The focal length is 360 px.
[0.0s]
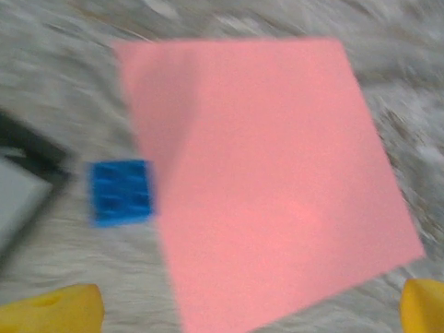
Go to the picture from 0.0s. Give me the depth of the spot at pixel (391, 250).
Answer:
26.5 centimetres
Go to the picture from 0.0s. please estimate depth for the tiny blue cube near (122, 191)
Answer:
19.2 centimetres
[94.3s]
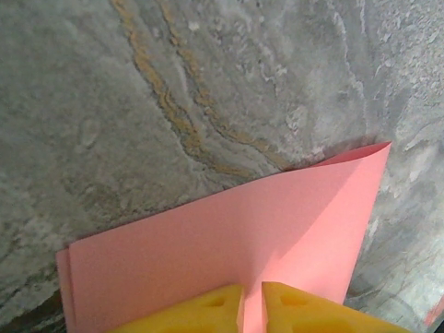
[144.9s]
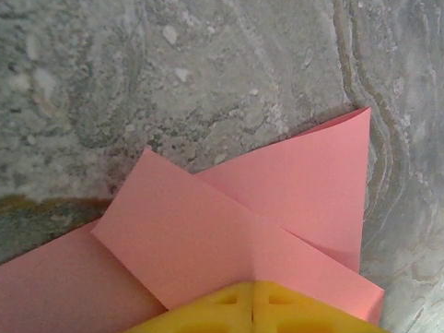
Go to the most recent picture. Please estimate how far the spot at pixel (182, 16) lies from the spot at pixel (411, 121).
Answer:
9.5 centimetres
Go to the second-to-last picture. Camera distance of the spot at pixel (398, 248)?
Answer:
17.4 centimetres
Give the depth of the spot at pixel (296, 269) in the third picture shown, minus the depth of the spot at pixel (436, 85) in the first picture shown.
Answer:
-24.8 centimetres
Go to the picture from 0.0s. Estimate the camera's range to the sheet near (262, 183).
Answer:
24.6 centimetres
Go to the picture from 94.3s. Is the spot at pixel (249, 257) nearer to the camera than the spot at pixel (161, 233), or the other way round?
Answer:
The spot at pixel (161, 233)
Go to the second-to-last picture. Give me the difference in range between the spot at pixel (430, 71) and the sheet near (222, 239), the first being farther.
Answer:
3.7 centimetres
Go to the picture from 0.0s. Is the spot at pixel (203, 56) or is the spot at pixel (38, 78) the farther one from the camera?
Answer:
The spot at pixel (203, 56)
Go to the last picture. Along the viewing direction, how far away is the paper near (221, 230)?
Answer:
8.0 centimetres
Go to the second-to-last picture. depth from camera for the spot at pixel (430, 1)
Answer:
9.7 centimetres
